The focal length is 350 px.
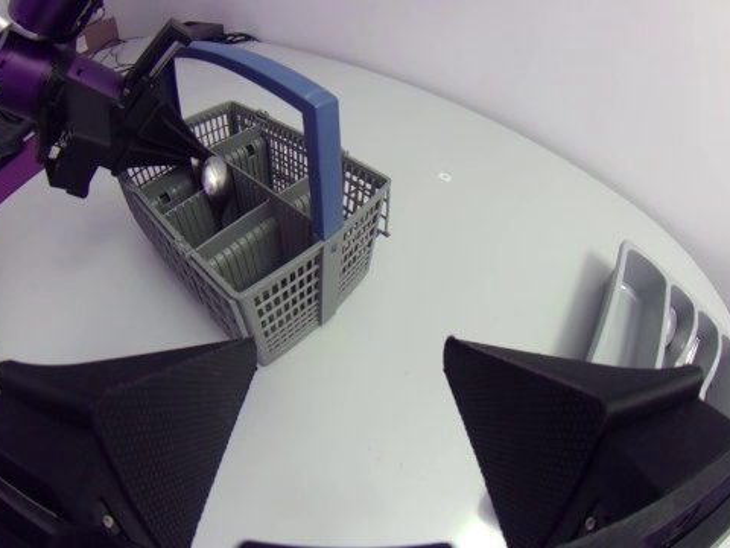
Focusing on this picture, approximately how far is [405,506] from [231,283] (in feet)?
0.715

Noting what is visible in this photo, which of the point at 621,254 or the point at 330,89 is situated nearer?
the point at 621,254

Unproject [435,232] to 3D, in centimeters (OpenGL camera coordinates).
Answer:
(8.3, 4.9, -39.9)

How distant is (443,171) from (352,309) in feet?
0.882

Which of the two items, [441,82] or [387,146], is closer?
[387,146]

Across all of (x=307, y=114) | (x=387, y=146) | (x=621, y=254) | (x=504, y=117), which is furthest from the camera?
(x=504, y=117)

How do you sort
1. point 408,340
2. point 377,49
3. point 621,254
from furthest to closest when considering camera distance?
1. point 377,49
2. point 621,254
3. point 408,340

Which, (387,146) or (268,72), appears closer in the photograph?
(268,72)

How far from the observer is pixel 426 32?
0.577 m

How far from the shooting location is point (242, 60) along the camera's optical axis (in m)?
0.159

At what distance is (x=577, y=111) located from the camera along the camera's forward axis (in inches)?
19.84

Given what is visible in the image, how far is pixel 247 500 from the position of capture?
0.211 meters

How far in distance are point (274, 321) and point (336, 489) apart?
5.43 inches

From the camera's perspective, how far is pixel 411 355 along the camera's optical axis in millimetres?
303

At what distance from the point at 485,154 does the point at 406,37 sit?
335 millimetres

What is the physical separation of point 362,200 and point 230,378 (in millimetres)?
215

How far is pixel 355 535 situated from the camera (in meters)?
0.205

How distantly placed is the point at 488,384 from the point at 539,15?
65.0 cm

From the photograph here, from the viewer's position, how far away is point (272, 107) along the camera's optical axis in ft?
1.816

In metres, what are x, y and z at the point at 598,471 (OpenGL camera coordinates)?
(0.038, -0.033, -0.040)

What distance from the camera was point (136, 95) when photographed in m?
0.172

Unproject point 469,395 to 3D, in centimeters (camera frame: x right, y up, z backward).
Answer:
(2.9, -3.4, -8.9)

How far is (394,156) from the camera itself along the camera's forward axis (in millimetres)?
487
